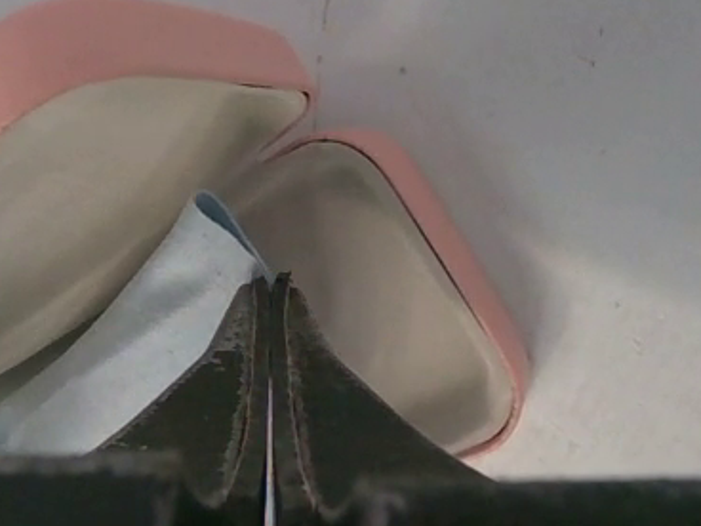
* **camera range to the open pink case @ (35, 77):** 0.10 m.
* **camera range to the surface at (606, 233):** 0.16 m.
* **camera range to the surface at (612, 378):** 0.16 m.
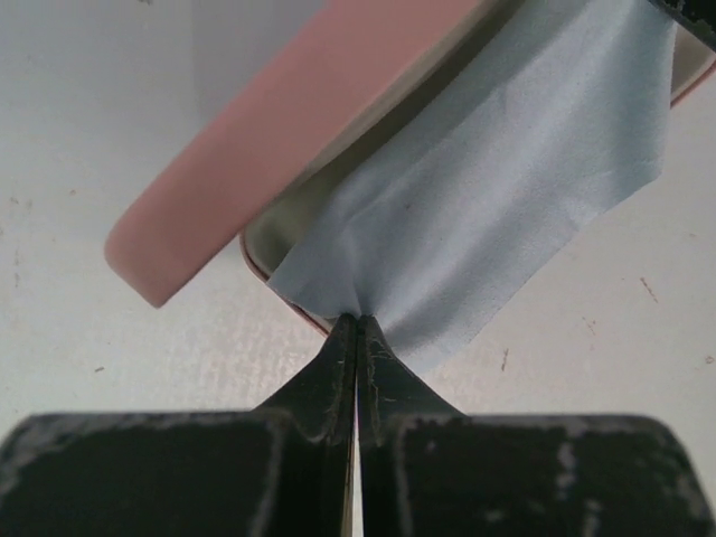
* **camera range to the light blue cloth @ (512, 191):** 0.15 m.
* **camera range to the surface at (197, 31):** 0.13 m.
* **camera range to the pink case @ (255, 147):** 0.07 m.
